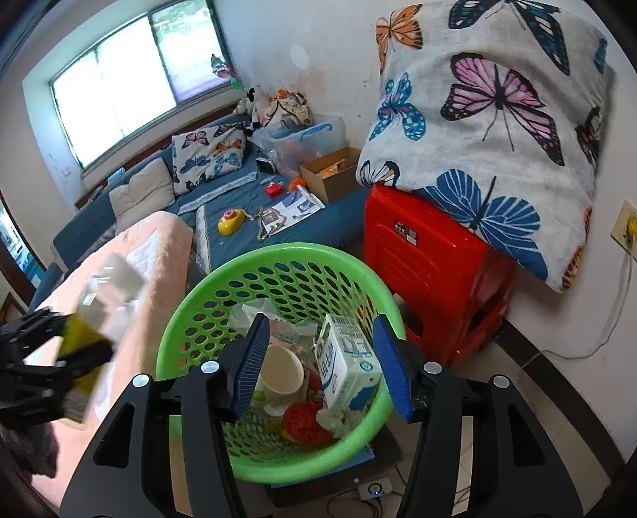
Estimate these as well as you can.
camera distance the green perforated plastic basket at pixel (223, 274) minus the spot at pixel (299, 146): -64 cm
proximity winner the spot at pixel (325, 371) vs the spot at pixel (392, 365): The spot at pixel (392, 365)
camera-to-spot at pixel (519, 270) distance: 51 cm
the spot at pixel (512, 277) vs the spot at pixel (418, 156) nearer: The spot at pixel (418, 156)
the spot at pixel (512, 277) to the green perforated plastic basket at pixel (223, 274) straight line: 63 cm
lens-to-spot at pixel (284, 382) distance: 28 cm
